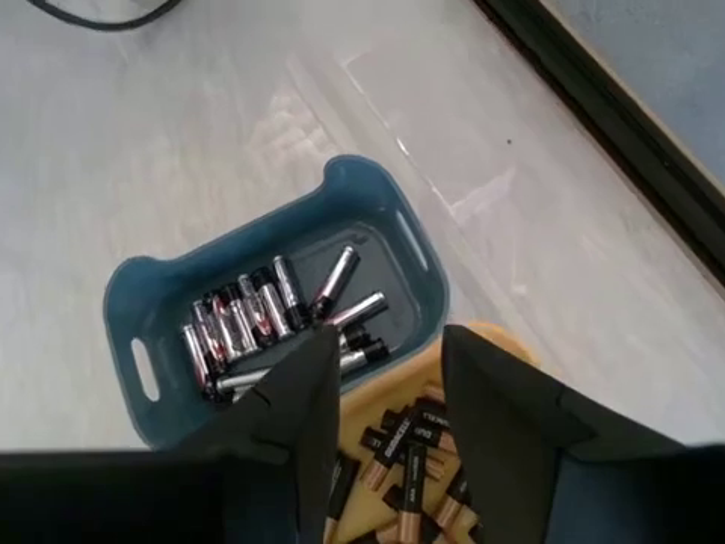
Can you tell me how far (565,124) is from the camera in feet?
0.970

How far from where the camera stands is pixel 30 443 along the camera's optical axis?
282 millimetres

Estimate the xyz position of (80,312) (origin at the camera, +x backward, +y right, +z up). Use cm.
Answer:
(-30.3, -18.0, -2.6)

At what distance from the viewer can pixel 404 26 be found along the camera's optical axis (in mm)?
334

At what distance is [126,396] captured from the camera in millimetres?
218

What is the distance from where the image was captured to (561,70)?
296mm

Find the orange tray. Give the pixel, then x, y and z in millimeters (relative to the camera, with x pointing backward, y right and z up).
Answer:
[411, 454], at (-237, 24, -88)

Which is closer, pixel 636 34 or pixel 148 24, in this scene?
pixel 636 34

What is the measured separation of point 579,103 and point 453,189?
89mm

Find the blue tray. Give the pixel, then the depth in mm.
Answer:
[272,325], 272 mm

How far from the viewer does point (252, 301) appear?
27.8 centimetres

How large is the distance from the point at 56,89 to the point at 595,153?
38.4 cm

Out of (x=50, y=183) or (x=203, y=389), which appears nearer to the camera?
(x=203, y=389)

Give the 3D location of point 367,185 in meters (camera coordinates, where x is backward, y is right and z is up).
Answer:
(-0.252, 0.002, 0.045)

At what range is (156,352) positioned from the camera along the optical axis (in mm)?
259

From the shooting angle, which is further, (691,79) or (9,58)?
(9,58)

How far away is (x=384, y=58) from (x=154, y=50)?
0.176 m

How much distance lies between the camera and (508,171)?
0.292 meters

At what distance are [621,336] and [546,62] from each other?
0.552 feet
